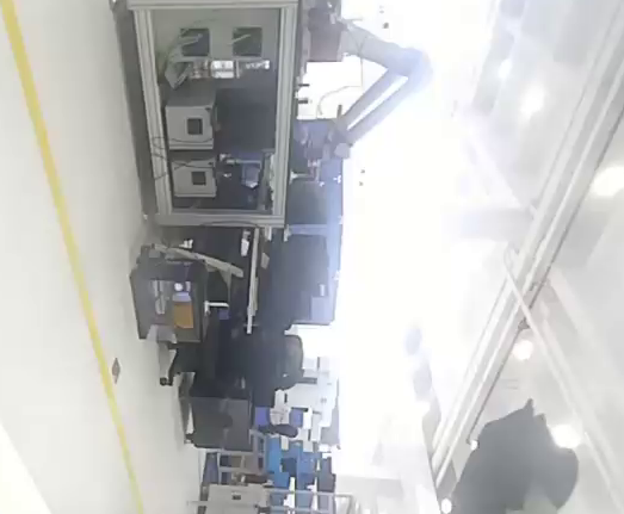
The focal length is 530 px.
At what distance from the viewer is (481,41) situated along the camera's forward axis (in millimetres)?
10392

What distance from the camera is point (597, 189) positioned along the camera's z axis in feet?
29.431

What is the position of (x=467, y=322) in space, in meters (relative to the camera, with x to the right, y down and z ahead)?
(2.484, 1.242, 9.449)

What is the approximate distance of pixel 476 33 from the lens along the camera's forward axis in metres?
10.363

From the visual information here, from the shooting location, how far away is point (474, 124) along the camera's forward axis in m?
9.961

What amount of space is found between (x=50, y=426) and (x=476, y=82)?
9710 millimetres

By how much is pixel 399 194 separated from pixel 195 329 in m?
5.892

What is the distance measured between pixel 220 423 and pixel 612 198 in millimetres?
6691

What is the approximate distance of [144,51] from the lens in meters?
3.089

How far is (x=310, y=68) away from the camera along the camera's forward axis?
204.95 inches

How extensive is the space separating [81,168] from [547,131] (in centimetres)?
851.9

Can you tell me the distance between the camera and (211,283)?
3.697 metres

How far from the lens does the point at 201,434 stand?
4887 mm

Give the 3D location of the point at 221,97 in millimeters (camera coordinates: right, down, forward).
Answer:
(-605, -909, 3594)

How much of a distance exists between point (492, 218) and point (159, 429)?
261.84 inches

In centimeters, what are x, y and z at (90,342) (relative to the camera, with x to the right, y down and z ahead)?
(-111.2, 42.4, 248.3)

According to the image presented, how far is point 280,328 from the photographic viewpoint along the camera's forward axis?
396.9 cm

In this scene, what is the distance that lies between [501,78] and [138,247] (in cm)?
844.5
